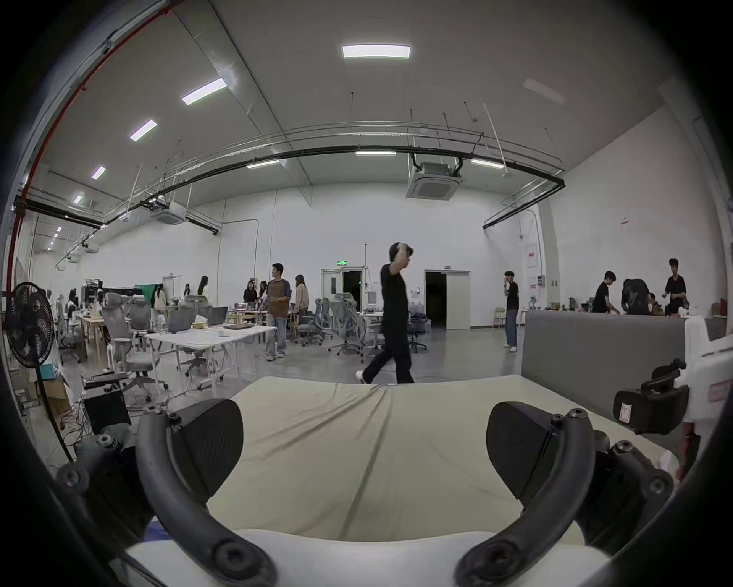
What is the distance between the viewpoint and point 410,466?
59.8 cm

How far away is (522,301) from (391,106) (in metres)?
7.500

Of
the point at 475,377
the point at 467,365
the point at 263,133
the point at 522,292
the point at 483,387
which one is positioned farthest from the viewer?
the point at 522,292

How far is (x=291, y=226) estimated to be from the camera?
732.0 cm

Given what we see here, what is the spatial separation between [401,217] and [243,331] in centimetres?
650.0

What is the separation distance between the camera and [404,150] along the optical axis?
3.291 metres

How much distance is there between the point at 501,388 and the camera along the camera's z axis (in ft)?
3.876

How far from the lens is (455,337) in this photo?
5.677m

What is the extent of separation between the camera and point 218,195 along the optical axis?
7.005 m

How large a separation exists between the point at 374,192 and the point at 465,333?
18.605 feet

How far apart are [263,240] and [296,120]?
15.086 ft

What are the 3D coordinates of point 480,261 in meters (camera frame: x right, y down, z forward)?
(4.024, -1.179, 6.951)

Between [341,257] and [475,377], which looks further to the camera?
[341,257]

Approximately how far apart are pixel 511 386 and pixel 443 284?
6260mm

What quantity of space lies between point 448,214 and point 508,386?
7.079 m

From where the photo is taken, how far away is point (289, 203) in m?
7.341

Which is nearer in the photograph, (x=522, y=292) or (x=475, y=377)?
(x=475, y=377)

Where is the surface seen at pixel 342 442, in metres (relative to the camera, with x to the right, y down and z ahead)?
(-0.100, 0.606, 0.754)

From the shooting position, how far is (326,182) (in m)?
7.159

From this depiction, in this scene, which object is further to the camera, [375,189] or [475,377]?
[375,189]

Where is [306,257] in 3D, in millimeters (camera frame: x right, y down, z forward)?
(-2090, -1276, 7271)

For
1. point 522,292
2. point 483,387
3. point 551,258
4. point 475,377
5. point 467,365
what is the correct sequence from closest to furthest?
1. point 483,387
2. point 475,377
3. point 467,365
4. point 551,258
5. point 522,292

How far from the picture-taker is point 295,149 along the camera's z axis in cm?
494.1
